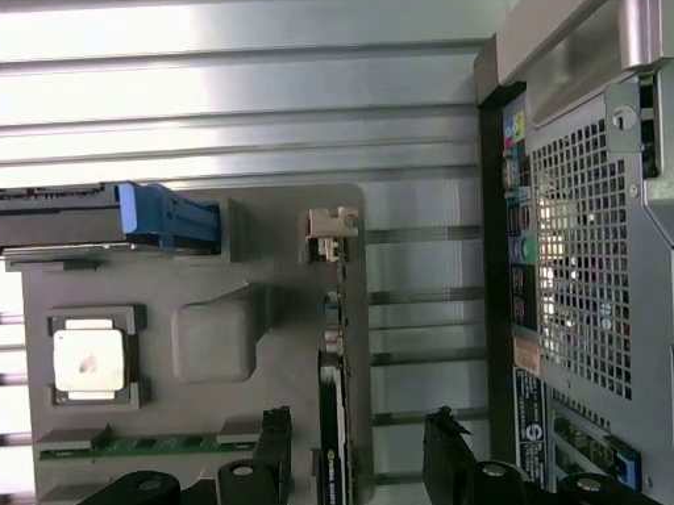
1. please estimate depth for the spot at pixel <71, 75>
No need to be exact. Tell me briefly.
Close to 334 millimetres.
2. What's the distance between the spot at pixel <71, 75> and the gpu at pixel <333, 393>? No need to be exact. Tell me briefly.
Around 263 millimetres, point to point.
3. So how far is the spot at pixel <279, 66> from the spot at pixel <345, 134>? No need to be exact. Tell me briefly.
61 millimetres
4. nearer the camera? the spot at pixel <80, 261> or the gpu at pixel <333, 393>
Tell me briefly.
That's the gpu at pixel <333, 393>.
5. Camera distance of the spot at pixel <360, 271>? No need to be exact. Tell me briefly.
About 332 millimetres.
